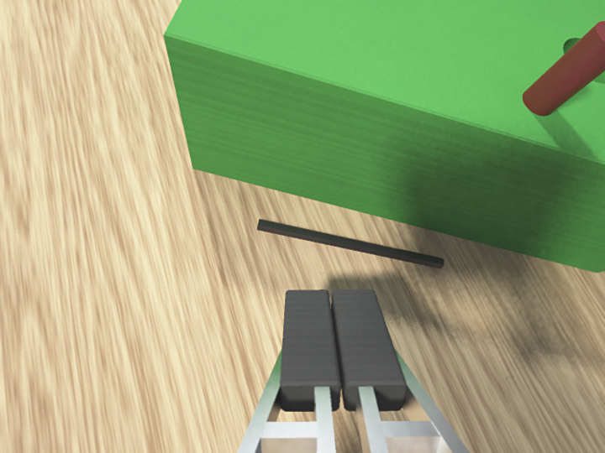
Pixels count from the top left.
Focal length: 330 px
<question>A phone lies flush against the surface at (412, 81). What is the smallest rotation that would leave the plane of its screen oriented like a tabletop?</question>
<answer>0°</answer>
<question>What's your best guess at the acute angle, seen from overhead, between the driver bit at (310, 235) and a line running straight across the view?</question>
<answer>9°</answer>
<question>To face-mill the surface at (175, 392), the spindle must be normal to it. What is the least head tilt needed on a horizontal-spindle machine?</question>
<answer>90°</answer>
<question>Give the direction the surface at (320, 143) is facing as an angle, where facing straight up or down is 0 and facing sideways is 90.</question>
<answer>90°</answer>
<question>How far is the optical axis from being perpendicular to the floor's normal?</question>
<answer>65°</answer>
